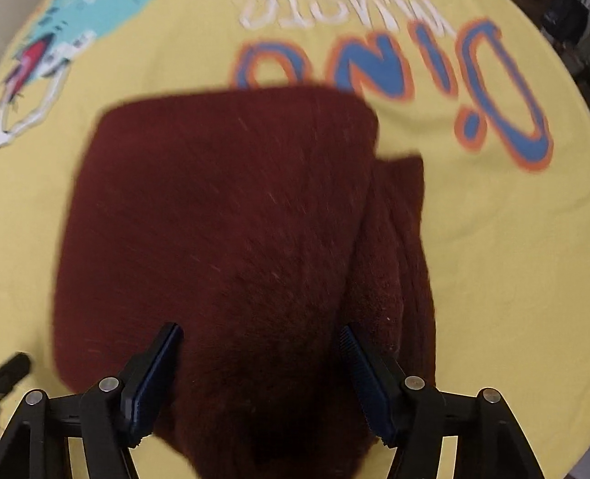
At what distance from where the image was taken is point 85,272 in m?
0.134

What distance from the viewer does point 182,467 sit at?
0.175 metres

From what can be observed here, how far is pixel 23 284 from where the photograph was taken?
0.215 meters

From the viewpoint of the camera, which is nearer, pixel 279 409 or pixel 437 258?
pixel 279 409

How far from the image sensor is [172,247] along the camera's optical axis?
0.432 ft

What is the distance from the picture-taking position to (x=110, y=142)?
15.8cm

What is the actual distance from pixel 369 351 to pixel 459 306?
140mm

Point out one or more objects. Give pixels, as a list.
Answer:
- dark red knitted garment [233,232]

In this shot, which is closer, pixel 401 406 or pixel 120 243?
pixel 401 406

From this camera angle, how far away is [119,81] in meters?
0.247

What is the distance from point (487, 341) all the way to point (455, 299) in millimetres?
51

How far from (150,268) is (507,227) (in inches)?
10.50

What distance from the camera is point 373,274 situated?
12.0cm

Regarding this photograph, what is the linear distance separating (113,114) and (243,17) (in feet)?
0.657

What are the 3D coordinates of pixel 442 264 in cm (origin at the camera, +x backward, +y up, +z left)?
(-19.3, -1.7, -11.2)

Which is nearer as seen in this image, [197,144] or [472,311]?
[197,144]

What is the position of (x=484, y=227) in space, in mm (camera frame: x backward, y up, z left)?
(-195, 12, -157)

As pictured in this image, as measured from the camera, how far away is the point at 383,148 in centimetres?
21.0
